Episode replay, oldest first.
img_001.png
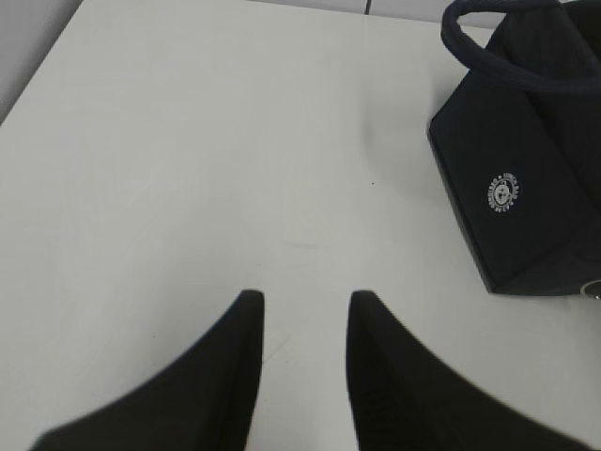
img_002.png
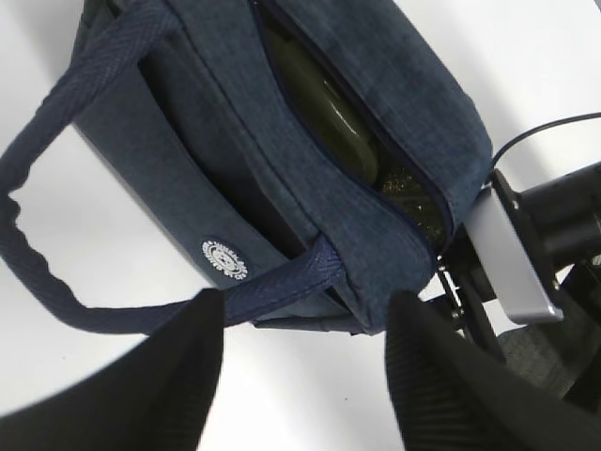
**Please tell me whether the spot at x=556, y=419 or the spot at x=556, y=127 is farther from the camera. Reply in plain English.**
I'd go with the spot at x=556, y=127.

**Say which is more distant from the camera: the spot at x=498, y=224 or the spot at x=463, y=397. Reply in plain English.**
That would be the spot at x=498, y=224.

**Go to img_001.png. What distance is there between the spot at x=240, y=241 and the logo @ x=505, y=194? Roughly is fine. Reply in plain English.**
They're about 23 cm apart.

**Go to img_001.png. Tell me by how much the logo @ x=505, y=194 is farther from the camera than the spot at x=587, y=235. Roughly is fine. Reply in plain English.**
Just about 8 cm.

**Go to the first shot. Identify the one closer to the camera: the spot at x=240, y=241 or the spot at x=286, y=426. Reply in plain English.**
That would be the spot at x=286, y=426.

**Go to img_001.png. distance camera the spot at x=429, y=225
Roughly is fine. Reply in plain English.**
44 cm or so.

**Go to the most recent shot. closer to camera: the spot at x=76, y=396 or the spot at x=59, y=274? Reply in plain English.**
The spot at x=76, y=396 is nearer.

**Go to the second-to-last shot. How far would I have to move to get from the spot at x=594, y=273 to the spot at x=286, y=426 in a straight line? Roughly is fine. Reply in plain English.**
Looks like 25 cm.

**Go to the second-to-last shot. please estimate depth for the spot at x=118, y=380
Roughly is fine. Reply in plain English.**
Roughly 33 cm.

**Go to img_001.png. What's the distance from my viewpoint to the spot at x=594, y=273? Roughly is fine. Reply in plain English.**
Somewhere near 33 cm.

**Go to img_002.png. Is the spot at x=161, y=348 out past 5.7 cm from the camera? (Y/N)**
Y.

